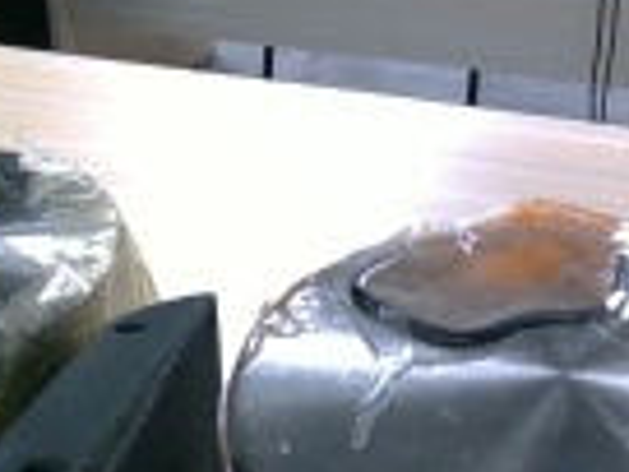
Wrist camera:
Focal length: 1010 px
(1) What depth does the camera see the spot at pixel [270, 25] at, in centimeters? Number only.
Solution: 180.2
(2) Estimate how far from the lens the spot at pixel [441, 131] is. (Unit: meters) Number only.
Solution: 0.513
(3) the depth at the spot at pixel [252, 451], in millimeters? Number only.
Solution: 80
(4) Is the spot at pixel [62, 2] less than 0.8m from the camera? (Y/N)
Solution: N
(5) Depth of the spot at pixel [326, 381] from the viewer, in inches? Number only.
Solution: 3.5
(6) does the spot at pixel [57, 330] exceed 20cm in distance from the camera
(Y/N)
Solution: N
